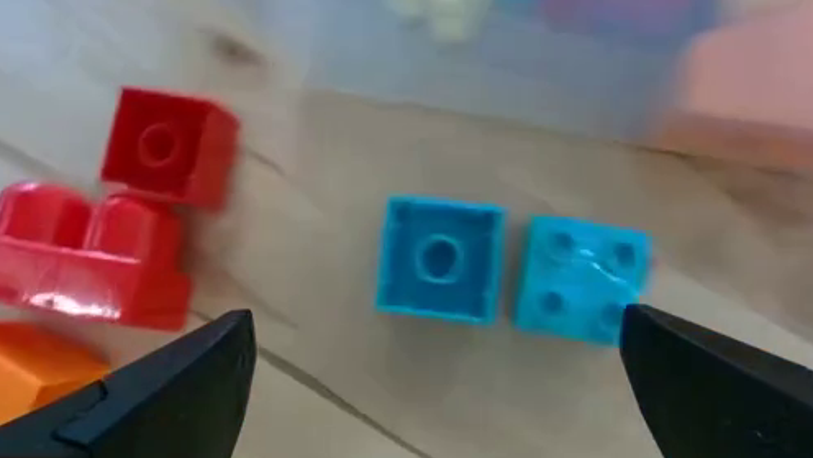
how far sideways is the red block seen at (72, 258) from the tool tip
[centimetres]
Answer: 10 cm to the left.
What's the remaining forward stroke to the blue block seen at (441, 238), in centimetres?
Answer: 4 cm.
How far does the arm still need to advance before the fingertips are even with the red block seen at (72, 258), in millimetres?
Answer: 45 mm.
